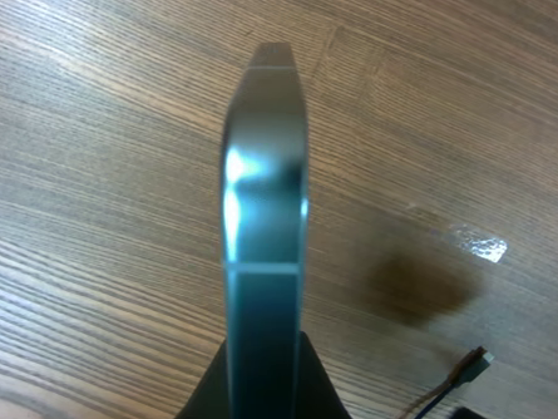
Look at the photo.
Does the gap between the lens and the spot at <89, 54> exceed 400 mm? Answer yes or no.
no
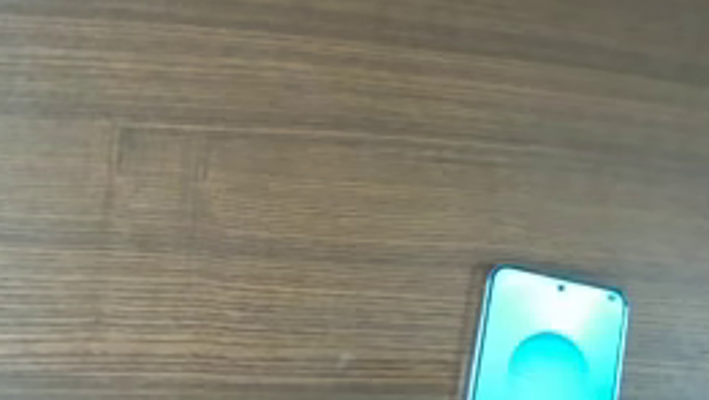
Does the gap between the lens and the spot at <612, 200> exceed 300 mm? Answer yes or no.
yes
